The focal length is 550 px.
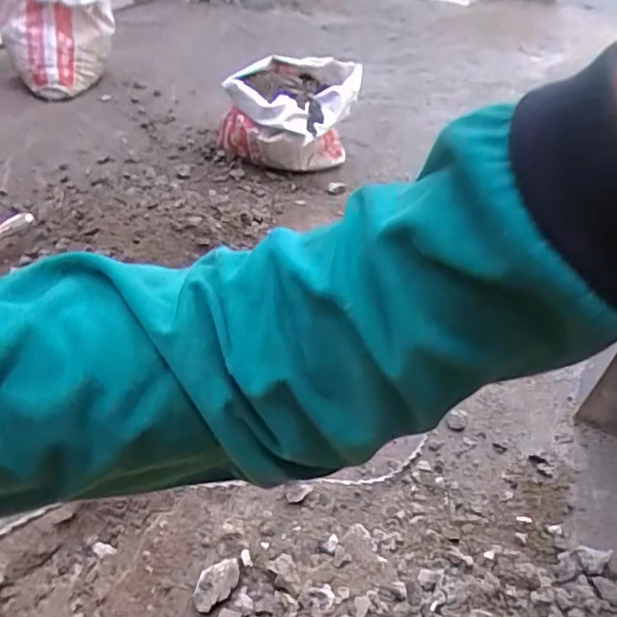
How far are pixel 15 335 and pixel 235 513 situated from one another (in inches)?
28.11

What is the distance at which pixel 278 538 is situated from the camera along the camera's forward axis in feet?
2.62

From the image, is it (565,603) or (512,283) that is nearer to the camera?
(512,283)

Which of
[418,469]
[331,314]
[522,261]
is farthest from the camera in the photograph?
[418,469]

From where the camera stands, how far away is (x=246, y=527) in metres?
0.82

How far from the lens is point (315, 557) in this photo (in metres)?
0.76

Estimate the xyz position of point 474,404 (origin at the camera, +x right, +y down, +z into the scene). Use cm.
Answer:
(30.5, 17.6, 100.9)

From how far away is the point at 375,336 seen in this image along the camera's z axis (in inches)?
6.70

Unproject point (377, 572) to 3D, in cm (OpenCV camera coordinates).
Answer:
(9.3, 35.6, 74.0)

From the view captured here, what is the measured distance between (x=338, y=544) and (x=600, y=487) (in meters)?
0.45

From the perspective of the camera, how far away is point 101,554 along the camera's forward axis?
824 mm

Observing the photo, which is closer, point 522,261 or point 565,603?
point 522,261

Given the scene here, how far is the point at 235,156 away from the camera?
162.2 centimetres

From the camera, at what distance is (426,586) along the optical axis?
744 millimetres

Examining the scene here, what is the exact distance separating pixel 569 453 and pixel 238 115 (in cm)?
117.1

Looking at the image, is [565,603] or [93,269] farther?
[565,603]

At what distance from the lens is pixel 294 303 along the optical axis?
0.19 m

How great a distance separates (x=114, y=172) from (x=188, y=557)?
43.52 inches

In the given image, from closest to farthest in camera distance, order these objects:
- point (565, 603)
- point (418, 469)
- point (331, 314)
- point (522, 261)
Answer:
point (522, 261)
point (331, 314)
point (565, 603)
point (418, 469)

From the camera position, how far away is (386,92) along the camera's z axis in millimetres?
2068

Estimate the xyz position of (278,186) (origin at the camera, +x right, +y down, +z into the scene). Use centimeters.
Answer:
(-8.3, -33.9, 153.1)

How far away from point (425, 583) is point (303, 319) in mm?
687

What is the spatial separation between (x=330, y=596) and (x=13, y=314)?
62.3cm
